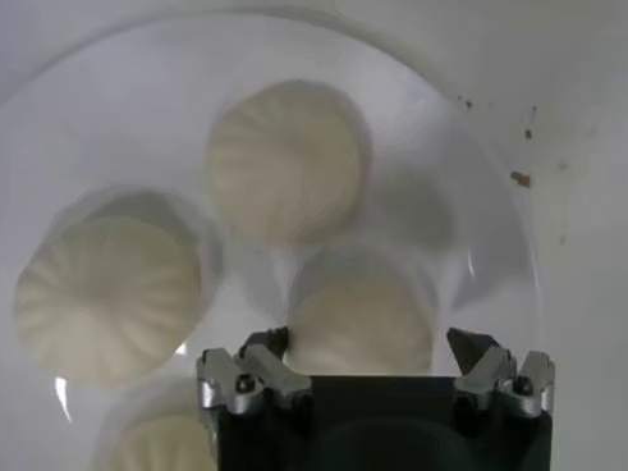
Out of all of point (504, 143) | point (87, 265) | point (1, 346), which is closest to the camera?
point (87, 265)

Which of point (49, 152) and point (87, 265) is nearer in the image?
point (87, 265)

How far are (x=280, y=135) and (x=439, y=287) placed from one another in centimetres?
12.4

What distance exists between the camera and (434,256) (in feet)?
0.802

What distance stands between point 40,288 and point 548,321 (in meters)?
0.272

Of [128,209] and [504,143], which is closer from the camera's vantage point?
[128,209]

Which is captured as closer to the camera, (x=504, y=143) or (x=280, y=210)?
(x=280, y=210)

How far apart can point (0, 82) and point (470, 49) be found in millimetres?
263

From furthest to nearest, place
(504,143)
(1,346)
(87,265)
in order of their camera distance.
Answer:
1. (504,143)
2. (1,346)
3. (87,265)

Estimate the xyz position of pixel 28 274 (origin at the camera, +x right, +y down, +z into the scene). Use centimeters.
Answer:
(-12.2, 1.7, 19.2)

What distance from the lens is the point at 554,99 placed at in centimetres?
26.1

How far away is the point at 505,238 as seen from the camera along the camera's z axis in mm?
240

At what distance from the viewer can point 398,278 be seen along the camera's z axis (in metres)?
0.243

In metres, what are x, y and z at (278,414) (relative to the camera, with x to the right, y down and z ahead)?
(-0.012, 0.062, 0.147)

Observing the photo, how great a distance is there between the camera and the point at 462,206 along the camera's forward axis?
242mm

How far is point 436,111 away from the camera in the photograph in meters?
0.235

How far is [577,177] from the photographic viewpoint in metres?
0.260

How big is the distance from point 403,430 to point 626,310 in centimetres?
21.6

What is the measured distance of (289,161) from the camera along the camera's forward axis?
0.217m

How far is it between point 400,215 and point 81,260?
6.39 inches

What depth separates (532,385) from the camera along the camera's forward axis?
0.478ft

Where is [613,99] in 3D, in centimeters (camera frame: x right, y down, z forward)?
(19.9, -9.1, 26.5)

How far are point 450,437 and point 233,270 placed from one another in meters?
0.144
